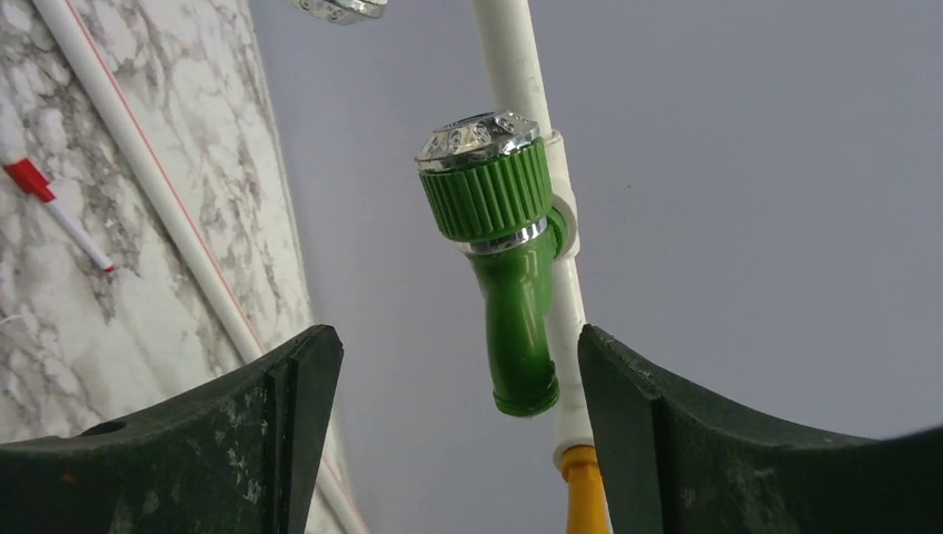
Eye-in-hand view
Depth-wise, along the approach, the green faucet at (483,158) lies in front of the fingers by 26 mm.
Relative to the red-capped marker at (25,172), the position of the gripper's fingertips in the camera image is lower.
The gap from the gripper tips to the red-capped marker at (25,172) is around 397 mm.
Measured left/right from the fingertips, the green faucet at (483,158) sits 8 mm to the right.
